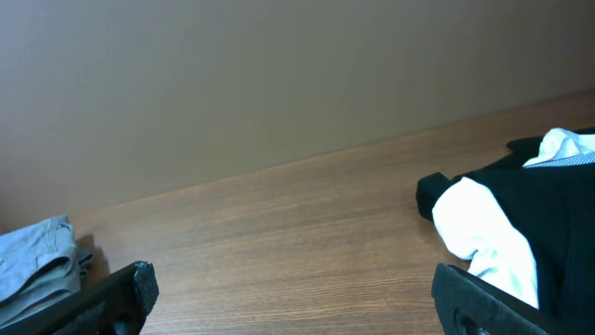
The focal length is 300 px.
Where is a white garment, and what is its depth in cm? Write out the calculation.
Position in the image: (482, 238)
Edges: (470, 264), (516, 230)
Apparent size = √((516 − 470)² + (264 − 230)²) = 57 px
Actual size ≈ 5.3 cm
Depth = focal length × actual size / apparent size = 300 × 5.3 / 57 = 27.9 cm
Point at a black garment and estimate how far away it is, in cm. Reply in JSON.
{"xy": [544, 195], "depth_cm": 32.0}
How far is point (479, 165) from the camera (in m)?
0.43
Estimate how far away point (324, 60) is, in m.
0.54
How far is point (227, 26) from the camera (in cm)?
52.6
